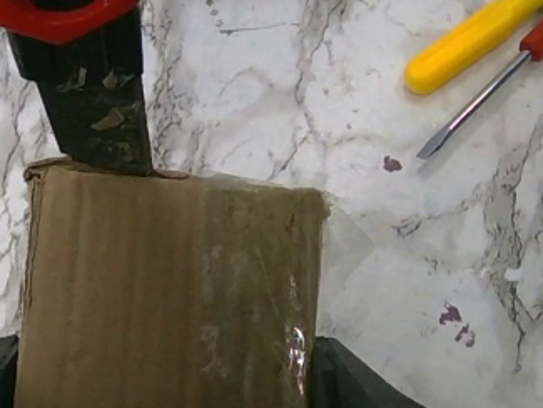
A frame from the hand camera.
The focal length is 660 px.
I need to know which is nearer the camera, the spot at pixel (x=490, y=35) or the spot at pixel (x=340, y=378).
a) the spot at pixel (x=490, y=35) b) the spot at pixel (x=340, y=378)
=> b
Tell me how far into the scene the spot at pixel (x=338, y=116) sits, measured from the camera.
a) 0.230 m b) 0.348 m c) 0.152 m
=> b
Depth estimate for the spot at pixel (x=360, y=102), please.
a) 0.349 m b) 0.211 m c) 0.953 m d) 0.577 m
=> a
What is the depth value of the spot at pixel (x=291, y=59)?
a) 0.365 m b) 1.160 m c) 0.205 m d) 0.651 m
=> a
